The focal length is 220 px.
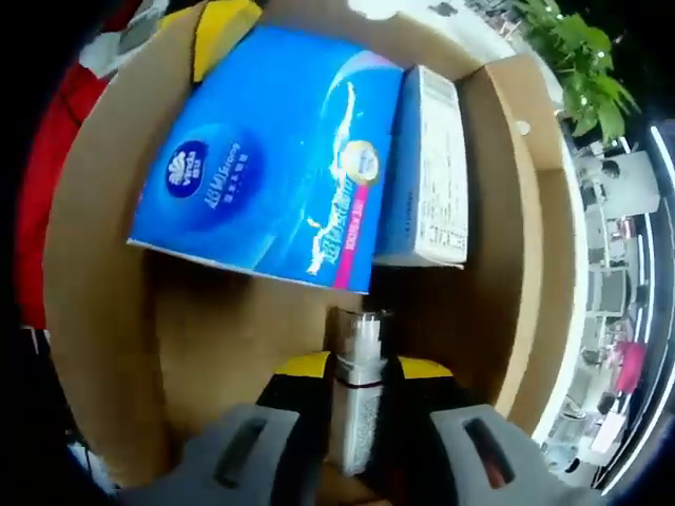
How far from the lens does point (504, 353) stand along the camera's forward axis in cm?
6.1

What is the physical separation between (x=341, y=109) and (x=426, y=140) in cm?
3.9

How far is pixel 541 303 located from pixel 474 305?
14.4 centimetres

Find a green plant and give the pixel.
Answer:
(575, 63)

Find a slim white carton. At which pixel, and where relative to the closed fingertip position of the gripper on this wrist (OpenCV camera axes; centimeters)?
[432,169], offset (2.1, -9.1, -4.5)

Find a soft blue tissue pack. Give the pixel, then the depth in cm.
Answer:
(264,147), 6.4 cm

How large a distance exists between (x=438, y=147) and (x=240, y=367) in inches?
6.06

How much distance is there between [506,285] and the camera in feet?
0.223

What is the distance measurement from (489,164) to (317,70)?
9.0cm

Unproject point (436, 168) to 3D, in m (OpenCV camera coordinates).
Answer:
(0.034, -0.037, 0.084)

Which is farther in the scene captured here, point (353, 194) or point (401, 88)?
point (401, 88)

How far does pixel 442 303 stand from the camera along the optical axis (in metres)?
0.095

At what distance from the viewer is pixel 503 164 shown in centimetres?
7.5

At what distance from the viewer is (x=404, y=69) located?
0.099 m

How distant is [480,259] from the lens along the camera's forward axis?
81mm

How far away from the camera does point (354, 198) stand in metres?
0.077

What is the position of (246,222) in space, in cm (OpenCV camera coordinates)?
(-3.3, -1.0, 6.2)

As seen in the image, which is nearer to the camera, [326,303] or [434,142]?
[434,142]

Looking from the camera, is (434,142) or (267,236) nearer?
(267,236)

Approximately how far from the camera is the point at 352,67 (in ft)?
0.271

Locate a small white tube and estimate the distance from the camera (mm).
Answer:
[359,401], 91 mm
